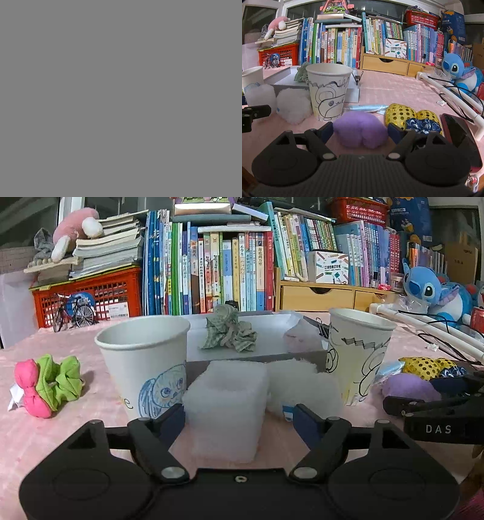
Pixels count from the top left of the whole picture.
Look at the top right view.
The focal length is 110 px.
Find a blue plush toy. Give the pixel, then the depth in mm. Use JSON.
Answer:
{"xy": [453, 68], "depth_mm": 382}

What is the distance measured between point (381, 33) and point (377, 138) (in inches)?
22.99

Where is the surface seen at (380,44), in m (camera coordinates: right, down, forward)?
(0.105, -0.287, 0.578)

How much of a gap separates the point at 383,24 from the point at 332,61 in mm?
362

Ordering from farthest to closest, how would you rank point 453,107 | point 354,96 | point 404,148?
point 453,107 → point 354,96 → point 404,148

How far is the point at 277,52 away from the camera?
51.4 cm

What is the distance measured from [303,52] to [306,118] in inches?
20.43

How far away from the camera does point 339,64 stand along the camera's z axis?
201 millimetres

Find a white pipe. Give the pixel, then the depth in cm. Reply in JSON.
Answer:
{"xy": [452, 95], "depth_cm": 26.9}

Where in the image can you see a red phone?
(458, 133)

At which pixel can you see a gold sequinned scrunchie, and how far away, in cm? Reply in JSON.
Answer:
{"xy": [402, 112], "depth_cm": 17.6}

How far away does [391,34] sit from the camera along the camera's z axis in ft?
1.811

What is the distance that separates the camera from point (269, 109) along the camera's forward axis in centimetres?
13.0

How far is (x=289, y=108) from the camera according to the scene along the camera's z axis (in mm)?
155

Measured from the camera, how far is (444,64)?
42.8cm

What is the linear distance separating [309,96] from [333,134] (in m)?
0.088

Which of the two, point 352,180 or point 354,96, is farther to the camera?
point 354,96

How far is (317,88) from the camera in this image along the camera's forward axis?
6.05 inches

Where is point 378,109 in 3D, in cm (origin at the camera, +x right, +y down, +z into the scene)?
(3.1, 2.4, 20.7)

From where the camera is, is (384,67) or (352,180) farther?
(384,67)

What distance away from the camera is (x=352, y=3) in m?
0.622

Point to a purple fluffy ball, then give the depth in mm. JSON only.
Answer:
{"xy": [361, 130], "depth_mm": 141}
